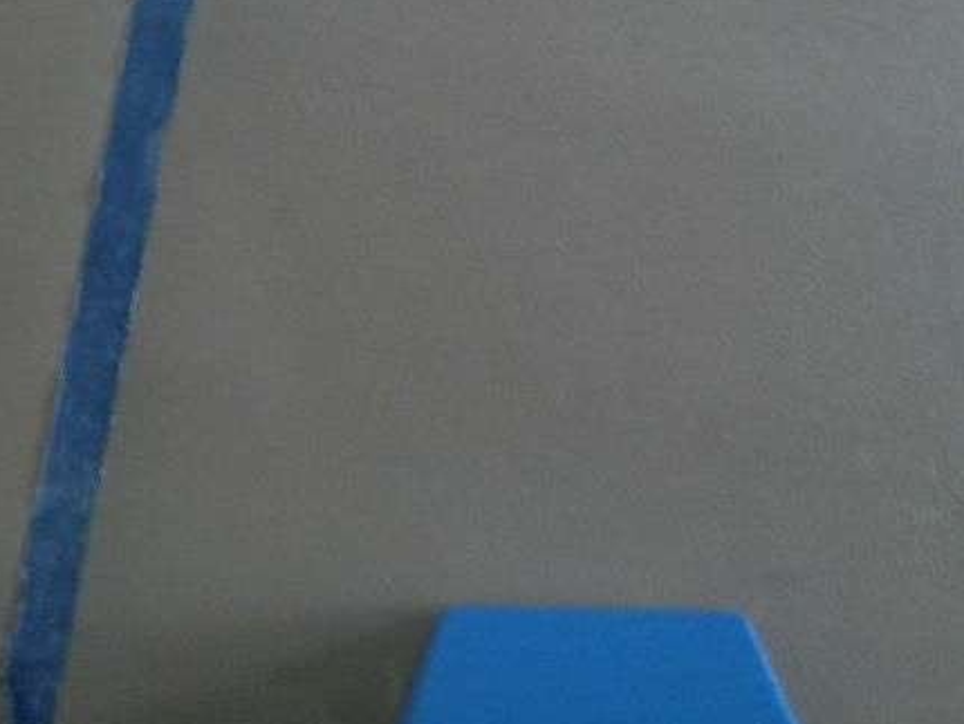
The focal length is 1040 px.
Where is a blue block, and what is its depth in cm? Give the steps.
Location: (527, 691)
Edge pixels: (413, 691), (781, 691)
Span in pixels = 781 - 413 = 368 px
Real span ≈ 4.8 cm
Distance = focal length × real span / span in pixels = 1040 × 4.8 / 368 = 13.6 cm
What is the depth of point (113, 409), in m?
0.170
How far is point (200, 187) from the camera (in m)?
0.171
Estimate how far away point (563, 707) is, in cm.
13.0
